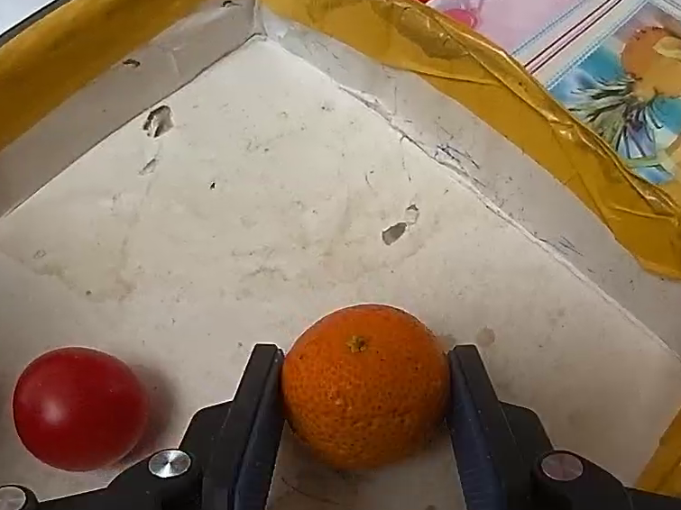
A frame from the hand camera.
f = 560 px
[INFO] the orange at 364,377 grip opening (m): 0.034
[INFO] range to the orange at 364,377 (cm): 10.1
